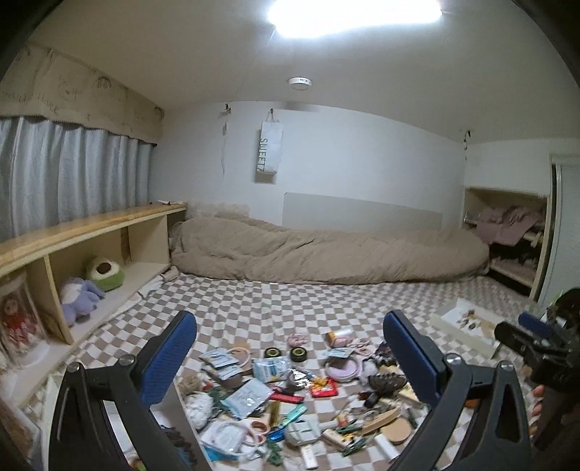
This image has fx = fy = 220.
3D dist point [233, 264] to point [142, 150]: 0.901 meters.
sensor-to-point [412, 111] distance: 0.972 meters.
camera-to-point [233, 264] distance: 1.004 meters.
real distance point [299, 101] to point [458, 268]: 1.358 meters.
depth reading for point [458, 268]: 1.015 meters.
